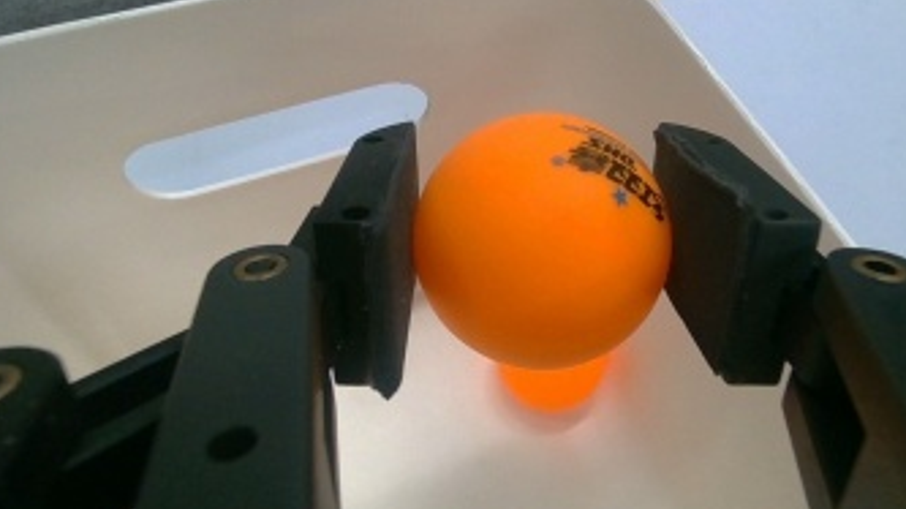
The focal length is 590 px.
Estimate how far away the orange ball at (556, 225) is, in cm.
10.1
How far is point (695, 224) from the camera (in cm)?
9.6
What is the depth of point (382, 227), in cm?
8.2
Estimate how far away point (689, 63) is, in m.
0.127
